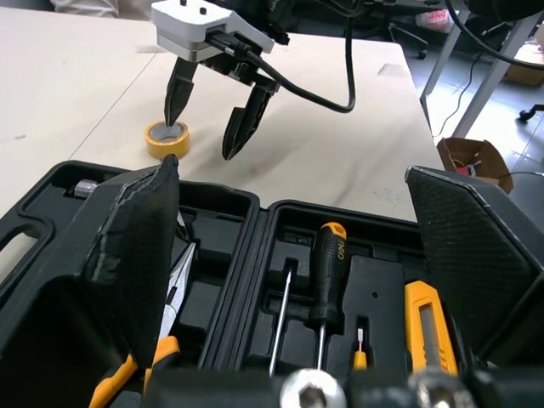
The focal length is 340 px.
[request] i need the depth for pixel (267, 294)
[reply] About 23.2cm
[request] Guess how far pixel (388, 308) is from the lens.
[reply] About 22.5cm
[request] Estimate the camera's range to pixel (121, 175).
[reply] About 8.0cm
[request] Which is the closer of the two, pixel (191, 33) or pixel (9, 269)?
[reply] Pixel (191, 33)
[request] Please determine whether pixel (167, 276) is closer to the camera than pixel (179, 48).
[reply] Yes
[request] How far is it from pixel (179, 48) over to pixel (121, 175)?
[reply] About 17.8cm
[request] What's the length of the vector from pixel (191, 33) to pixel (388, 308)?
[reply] About 22.2cm
